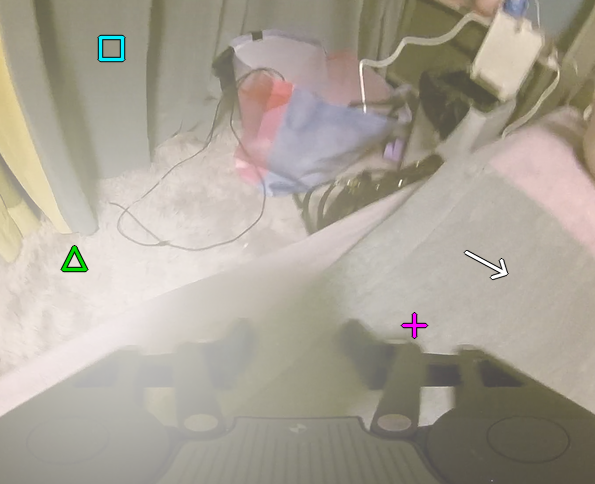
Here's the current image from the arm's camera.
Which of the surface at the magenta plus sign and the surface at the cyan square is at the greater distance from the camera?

surface at the cyan square

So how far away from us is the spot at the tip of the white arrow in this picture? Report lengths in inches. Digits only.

6.8

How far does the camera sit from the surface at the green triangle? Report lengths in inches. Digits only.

24.8

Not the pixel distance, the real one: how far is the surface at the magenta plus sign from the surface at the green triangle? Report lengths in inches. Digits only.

29.4

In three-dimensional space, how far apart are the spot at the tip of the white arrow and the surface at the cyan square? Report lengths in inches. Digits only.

30.2

